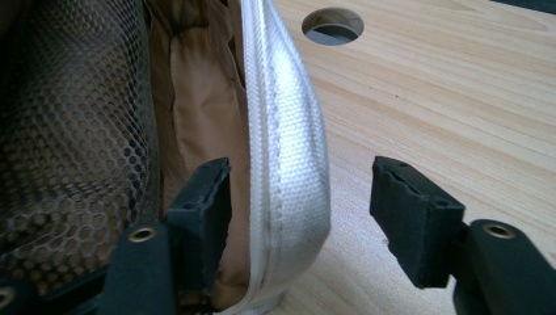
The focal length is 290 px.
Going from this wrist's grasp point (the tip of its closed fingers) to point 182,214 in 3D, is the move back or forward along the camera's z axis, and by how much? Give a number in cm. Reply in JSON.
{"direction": "back", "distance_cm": 4.5}

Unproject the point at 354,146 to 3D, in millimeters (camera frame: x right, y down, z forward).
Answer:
(47, -7, 172)

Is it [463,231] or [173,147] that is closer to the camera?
[463,231]

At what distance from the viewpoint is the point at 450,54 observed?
20.5 centimetres

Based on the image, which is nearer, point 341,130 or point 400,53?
point 341,130

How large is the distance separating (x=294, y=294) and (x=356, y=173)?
7.3 cm

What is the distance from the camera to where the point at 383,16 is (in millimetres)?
233

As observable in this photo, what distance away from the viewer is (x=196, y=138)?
7.31 inches

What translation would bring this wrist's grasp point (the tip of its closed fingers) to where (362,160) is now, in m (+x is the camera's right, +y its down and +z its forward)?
(0.041, -0.004, 0.055)

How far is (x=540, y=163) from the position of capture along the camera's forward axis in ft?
0.514

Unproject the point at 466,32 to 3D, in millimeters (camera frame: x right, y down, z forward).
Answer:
(143, -95, 215)

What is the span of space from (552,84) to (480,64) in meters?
0.042

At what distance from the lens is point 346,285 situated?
134 mm

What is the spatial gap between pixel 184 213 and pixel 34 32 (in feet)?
0.457

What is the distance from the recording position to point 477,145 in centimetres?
16.6

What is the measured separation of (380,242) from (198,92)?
0.507ft

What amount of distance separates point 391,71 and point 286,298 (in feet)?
0.535

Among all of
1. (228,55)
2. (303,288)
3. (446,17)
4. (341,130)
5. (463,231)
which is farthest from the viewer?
(446,17)

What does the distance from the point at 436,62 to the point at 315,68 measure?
0.086 meters

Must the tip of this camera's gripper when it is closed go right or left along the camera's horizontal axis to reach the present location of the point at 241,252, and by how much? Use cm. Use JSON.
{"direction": "left", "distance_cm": 2.7}

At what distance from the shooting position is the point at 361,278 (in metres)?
0.135

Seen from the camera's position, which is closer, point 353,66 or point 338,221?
point 338,221

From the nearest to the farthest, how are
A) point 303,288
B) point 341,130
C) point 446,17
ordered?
point 303,288, point 341,130, point 446,17

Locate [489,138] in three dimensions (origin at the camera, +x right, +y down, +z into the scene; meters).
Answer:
(0.125, -0.011, 0.167)

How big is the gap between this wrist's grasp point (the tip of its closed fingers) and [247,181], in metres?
0.060

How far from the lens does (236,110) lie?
192 millimetres

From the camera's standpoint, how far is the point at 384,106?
18.6 centimetres
